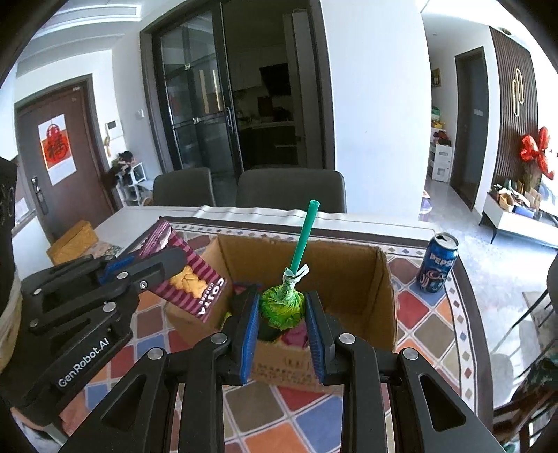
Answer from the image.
Based on this photo, what's the distance between the lollipop at 282,307 and the open cola can at 435,263? Report lengths in cm.
33.4
Find the distance between the lollipop at 282,307 and the camera. Report lengths in cm.
10.1
Distance between the patterned tablecloth at 419,323 and the cardboard box at 379,299 please
Report lengths in cm.
15.1
Find the distance between the point at 293,316 and the camera. Report lengths in cm.
10.2
How far apart are the point at 349,149 and the point at 187,152 in real space, point to point? Report lengths in cm.
137.9
